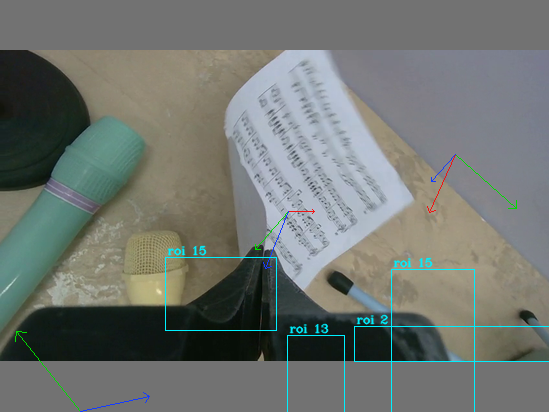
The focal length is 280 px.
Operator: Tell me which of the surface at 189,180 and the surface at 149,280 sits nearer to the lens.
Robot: the surface at 149,280
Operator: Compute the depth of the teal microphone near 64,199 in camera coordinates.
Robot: 19.2 cm
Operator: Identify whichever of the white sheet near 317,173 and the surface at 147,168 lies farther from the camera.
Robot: the white sheet near 317,173
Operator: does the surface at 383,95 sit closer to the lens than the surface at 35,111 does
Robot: no
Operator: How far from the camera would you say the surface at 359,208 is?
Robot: 31.5 cm
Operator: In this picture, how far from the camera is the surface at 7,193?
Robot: 20.9 cm
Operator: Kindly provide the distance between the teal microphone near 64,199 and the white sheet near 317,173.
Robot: 21.8 cm
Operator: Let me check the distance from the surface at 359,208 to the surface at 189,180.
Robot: 18.5 cm
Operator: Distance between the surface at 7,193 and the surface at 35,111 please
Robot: 6.5 cm
